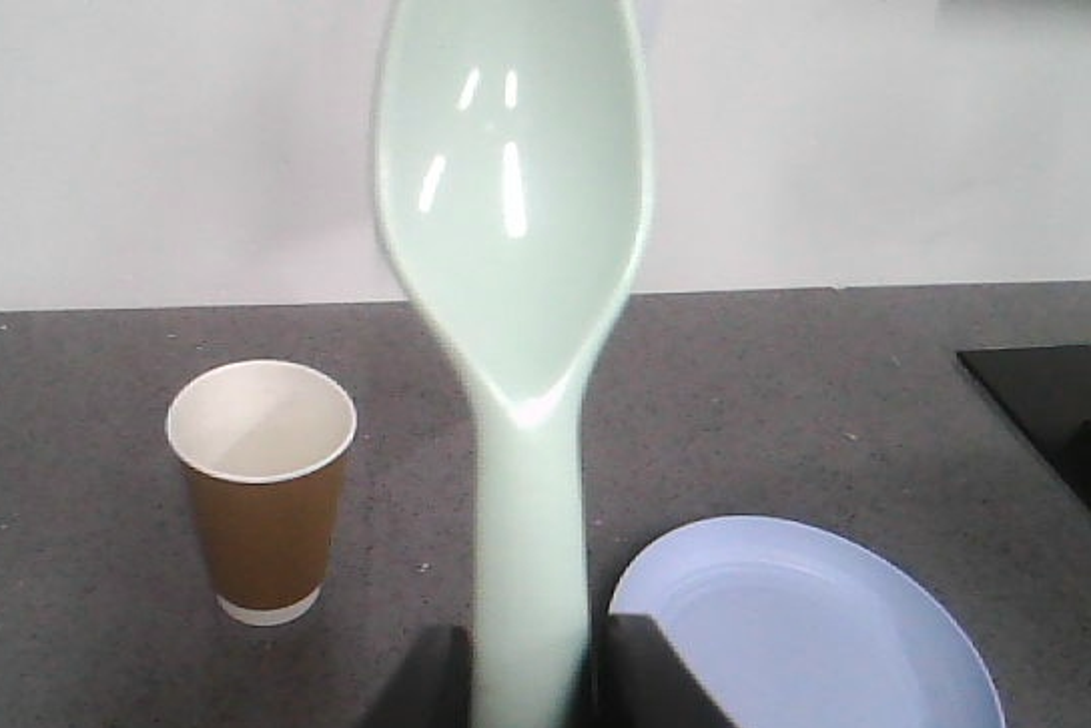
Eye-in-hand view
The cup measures 7.7 cm across.
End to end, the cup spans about 14.4 cm.
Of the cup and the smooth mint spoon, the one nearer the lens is the smooth mint spoon.
